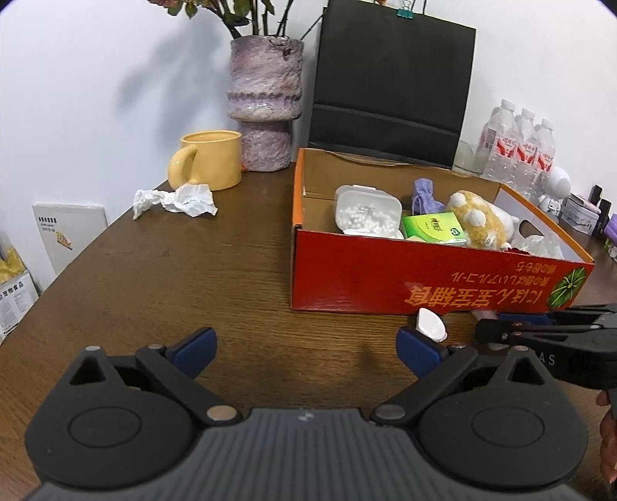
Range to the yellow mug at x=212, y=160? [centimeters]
37.7 cm.
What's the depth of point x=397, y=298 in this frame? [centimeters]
20.7 cm.
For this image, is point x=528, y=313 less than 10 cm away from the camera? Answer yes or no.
No.
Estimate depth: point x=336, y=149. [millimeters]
447 mm.
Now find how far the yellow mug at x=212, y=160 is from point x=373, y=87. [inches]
10.7 in.
